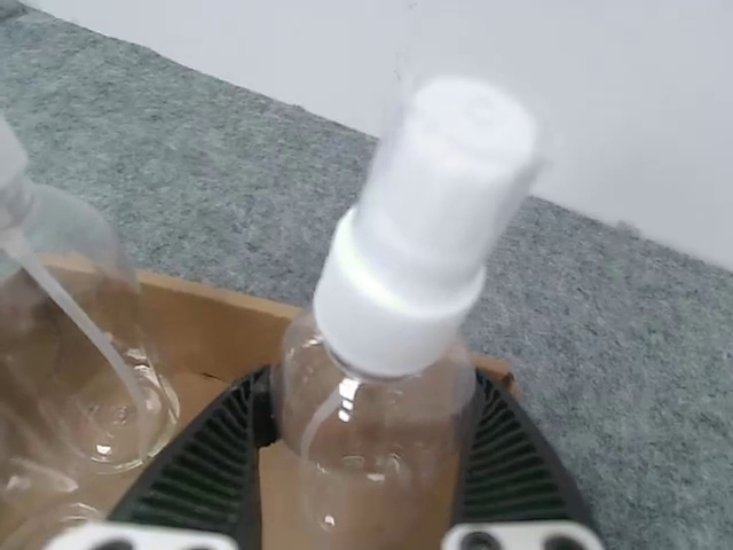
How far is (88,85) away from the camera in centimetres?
29.5

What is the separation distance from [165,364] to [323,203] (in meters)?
0.115

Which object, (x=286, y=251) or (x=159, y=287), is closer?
(x=159, y=287)

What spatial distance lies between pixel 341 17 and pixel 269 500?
226 mm

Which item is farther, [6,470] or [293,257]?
[293,257]

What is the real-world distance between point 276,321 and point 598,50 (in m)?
0.184

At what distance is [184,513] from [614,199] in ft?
0.863

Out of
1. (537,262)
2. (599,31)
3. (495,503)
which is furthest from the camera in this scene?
(537,262)

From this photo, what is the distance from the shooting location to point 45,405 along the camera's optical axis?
176mm

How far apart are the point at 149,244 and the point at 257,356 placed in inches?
3.53

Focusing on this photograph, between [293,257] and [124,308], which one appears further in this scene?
[293,257]

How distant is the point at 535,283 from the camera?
0.815 feet

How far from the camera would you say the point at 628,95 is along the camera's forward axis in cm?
23.7

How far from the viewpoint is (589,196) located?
0.918ft

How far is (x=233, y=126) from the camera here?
0.957 feet

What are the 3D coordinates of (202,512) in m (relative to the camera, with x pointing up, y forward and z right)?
(-0.037, 0.081, -0.027)

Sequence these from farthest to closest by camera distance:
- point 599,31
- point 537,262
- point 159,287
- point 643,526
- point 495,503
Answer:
point 537,262 > point 599,31 > point 643,526 > point 159,287 > point 495,503

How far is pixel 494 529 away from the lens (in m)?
0.074

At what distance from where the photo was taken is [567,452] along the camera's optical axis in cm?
19.5

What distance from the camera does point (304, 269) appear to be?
23.5 centimetres

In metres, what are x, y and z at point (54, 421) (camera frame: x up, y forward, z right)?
(-0.049, 0.176, -0.110)

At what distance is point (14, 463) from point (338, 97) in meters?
0.230

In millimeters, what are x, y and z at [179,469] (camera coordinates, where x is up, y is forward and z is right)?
(-32, 87, -33)
